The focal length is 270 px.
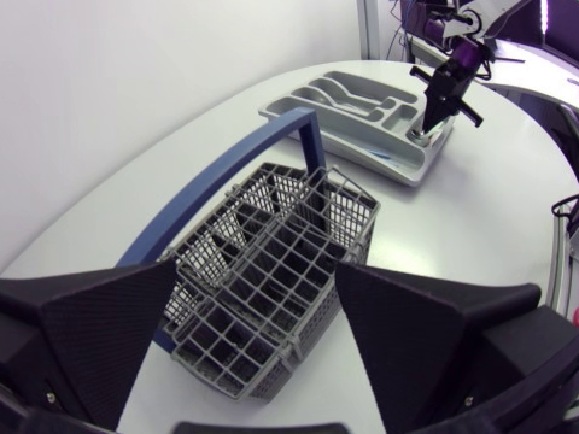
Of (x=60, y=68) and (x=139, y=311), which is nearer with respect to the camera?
(x=139, y=311)

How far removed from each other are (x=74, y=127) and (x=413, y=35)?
1.475m

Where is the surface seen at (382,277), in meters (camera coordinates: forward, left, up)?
(0.074, -0.027, -0.018)

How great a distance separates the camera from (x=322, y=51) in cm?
98.3

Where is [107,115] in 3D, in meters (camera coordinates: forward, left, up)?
(0.513, 0.429, 0.239)

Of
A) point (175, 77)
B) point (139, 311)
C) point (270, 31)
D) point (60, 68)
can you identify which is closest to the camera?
point (139, 311)

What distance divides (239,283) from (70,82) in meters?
0.580

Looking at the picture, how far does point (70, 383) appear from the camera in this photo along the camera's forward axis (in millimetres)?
37

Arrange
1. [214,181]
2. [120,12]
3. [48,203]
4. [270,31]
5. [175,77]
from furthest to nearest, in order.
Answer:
1. [270,31]
2. [175,77]
3. [48,203]
4. [120,12]
5. [214,181]

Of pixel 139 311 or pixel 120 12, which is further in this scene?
pixel 120 12

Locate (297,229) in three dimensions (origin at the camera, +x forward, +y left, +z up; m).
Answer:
(0.254, -0.007, -0.012)

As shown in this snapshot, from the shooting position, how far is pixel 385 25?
1154 millimetres

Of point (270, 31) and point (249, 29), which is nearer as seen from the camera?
point (249, 29)

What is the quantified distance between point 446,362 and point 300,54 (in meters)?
1.078

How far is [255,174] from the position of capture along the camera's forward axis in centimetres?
30.9

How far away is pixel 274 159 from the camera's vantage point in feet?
1.706

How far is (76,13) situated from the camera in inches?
12.71

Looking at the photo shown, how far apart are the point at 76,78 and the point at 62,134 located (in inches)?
5.24

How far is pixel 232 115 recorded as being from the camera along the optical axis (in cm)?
67.0

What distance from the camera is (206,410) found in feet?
0.800

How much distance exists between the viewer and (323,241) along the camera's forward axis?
0.237 m

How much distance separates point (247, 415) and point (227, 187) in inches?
14.69

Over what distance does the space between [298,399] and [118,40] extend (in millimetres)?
748
